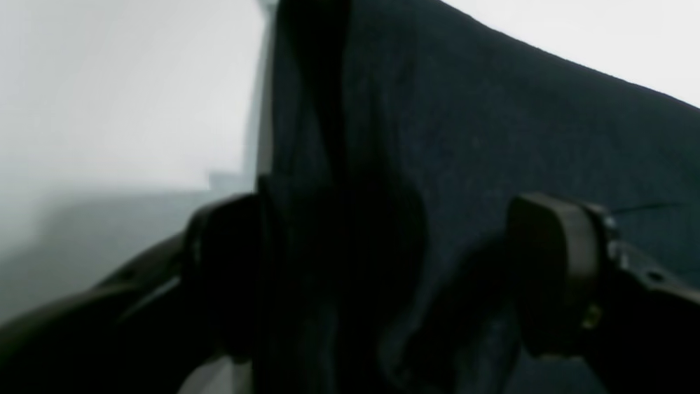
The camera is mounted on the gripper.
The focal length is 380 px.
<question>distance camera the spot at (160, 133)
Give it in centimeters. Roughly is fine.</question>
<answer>12</answer>
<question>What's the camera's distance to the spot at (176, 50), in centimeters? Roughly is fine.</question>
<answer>13</answer>
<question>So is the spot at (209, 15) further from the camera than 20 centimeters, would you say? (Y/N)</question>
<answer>N</answer>
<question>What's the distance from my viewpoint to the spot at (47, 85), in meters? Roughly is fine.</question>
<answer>0.12</answer>
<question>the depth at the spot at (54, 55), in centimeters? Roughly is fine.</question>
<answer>12</answer>
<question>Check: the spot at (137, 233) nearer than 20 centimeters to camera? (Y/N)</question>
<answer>Y</answer>
